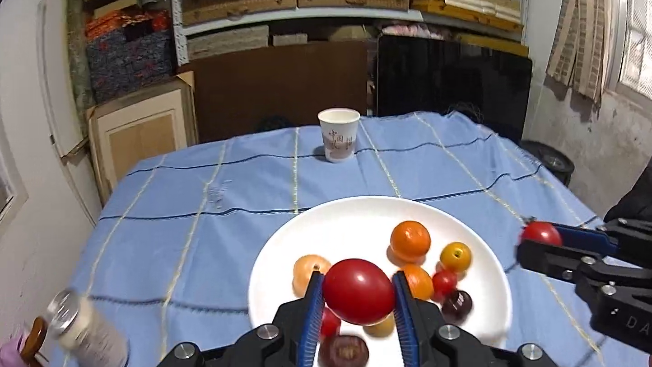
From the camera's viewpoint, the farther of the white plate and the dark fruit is the white plate.
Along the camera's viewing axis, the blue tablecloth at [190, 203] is 0.391 m out.
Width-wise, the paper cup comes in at 0.062 m.
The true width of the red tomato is 0.030 m.
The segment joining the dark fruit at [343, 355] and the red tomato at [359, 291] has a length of 0.127 m.
